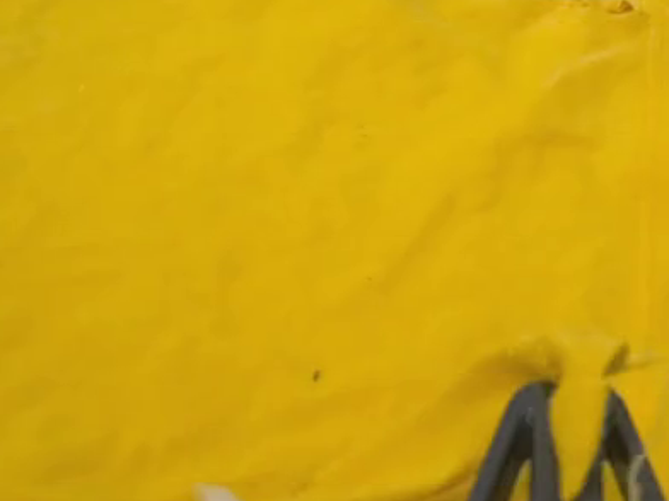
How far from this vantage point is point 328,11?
28.7cm

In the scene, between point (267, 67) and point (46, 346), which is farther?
point (267, 67)

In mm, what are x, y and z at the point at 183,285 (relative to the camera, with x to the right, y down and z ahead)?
(-34, 9, 214)

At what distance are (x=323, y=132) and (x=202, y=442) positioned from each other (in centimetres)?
10.1

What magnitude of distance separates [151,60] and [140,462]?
0.143 meters

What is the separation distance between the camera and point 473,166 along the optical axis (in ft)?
0.749

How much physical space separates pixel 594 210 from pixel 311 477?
0.328 feet

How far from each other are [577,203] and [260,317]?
8.5cm

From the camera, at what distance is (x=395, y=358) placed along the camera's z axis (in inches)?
7.39

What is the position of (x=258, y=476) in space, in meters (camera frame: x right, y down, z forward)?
(-0.014, 0.044, 0.172)

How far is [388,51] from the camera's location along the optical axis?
0.883 ft

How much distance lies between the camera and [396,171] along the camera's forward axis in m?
0.232

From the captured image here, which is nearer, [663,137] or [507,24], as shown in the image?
[663,137]

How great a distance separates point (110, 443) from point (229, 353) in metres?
0.030

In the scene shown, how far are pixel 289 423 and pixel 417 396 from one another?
0.087 ft

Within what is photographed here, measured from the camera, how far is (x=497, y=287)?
0.198 metres

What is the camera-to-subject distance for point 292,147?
0.244m

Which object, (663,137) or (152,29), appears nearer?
(663,137)

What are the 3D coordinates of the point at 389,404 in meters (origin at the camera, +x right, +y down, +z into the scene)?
(0.011, 0.033, 0.179)

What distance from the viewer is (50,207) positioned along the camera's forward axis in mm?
238

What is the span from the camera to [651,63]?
0.255 metres
